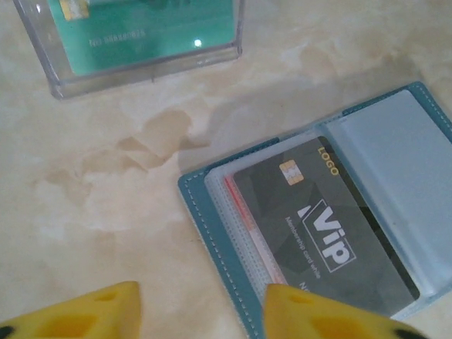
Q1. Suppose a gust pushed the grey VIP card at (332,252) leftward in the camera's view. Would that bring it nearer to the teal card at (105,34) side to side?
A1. Yes.

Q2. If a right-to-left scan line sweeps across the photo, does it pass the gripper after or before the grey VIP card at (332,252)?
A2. After.

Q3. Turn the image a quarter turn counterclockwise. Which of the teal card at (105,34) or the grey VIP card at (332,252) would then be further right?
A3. The grey VIP card.

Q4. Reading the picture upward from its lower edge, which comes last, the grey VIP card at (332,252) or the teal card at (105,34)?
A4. The teal card.

